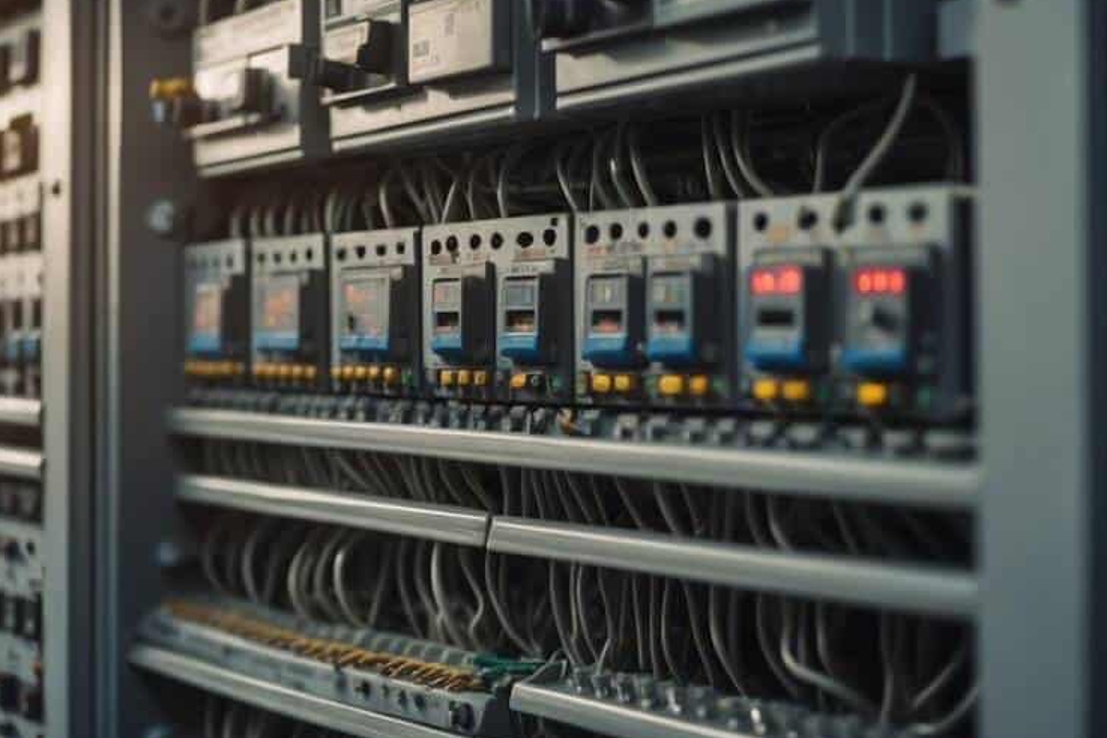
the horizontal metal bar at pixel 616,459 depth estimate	40.2 in
